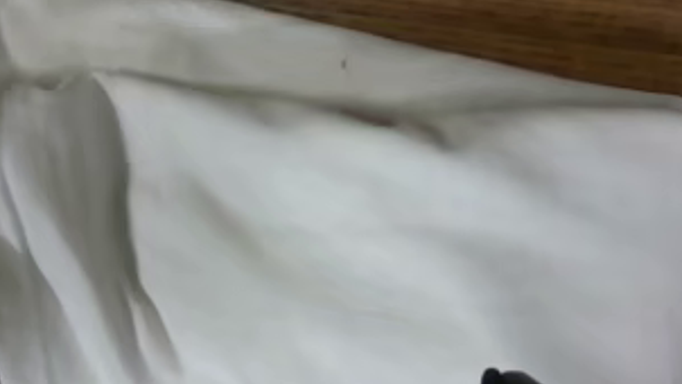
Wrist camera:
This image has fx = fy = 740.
Who is nearer to the camera, the point at column 127, row 28 or the point at column 385, row 319?
Answer: The point at column 385, row 319.
Could you estimate how far the point at column 25, row 211 is from the camera? Use centimetres.
Answer: 18.4 centimetres.
Is the camera more than 35 centimetres away from the point at column 312, row 224? Write 1 for yes and 0 for no.
Answer: 0
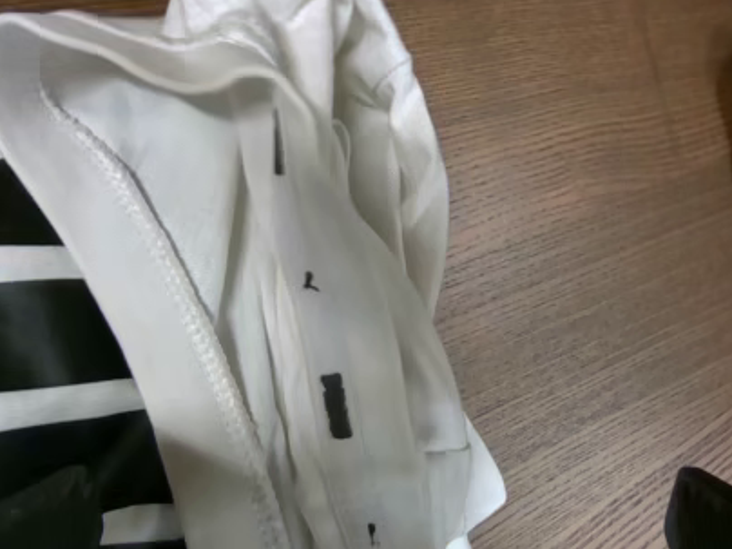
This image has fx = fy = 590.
Who is nearer to the camera, the point at column 618, row 307 or the point at column 417, row 519?
Answer: The point at column 417, row 519.
Could you estimate how far the point at column 330, row 163 is from the camera? Use centimetres.
Answer: 14.9 centimetres.
Is the camera more than 28 centimetres away from the point at column 154, row 372? Write 1 for yes and 0 for no.
Answer: 0
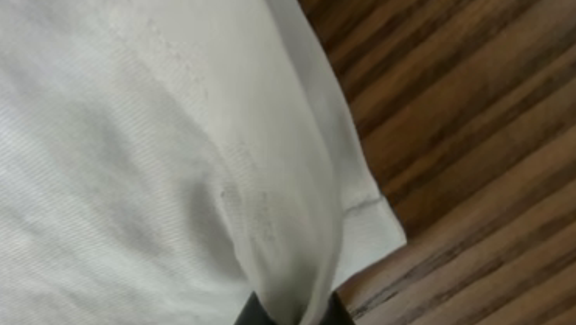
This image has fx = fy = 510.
Could you estimate how far the point at column 83, row 87 is from the camera? Use centimetres.
Answer: 7.8 centimetres.
Is the camera more than 4 centimetres away from the point at column 131, row 164? Write 1 for yes and 0 for no.
Answer: 1
